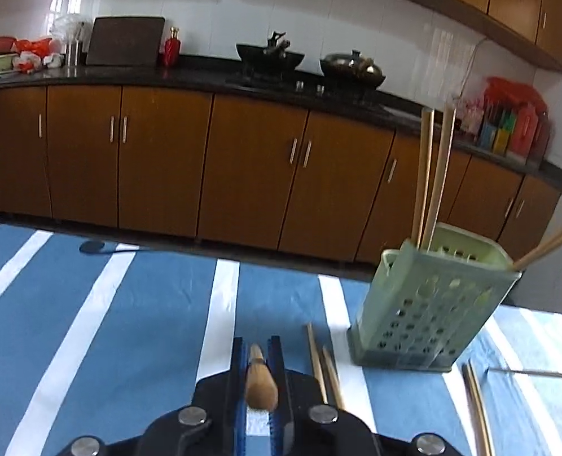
Seen from the camera, the point at (287, 322) lies at a depth of 36.8 centimetres.
Of the point at (141, 393) and the point at (254, 133), the lower depth value goes to the point at (141, 393).
Looking at the point at (52, 410) and the point at (246, 58), the camera sits closer to the point at (52, 410).
In camera coordinates, the point at (227, 147) has a depth of 139.5 centimetres.
Seen from the camera, the point at (440, 299) lies at a depth of 28.9 centimetres.
